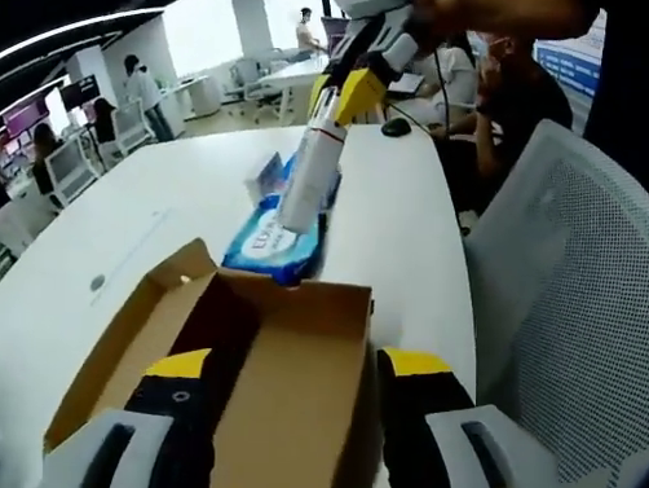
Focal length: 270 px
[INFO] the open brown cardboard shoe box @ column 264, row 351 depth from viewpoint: 28.0 cm
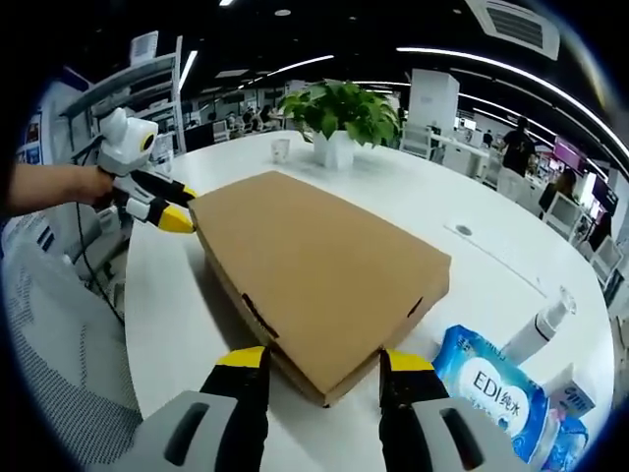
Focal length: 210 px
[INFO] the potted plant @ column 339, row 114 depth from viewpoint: 48.8 cm
